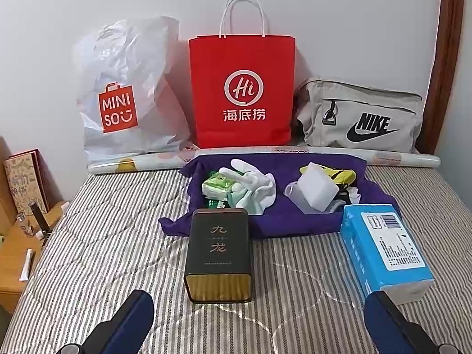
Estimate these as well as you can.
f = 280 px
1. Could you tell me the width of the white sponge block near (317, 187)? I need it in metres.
0.054 m.
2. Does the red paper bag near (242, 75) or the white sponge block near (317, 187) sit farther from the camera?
The red paper bag.
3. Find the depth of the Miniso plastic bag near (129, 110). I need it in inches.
19.6 in.
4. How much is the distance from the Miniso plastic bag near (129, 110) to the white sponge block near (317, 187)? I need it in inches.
16.0 in.
